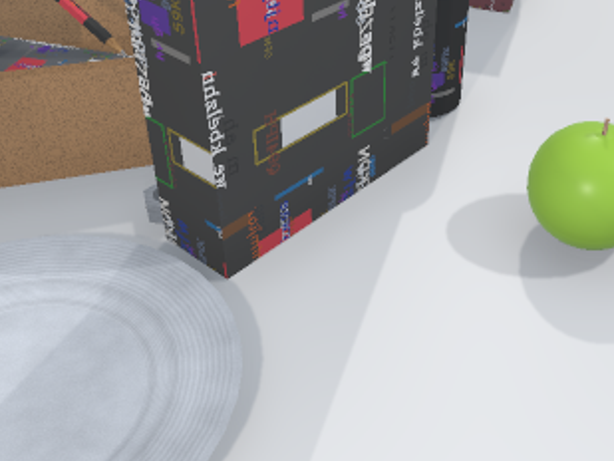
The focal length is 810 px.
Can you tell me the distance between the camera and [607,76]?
636 millimetres

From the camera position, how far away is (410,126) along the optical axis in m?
0.537

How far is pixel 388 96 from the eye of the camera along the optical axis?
503mm

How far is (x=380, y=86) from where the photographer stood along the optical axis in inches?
19.38

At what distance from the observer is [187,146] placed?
427 millimetres

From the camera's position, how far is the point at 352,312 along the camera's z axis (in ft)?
1.456
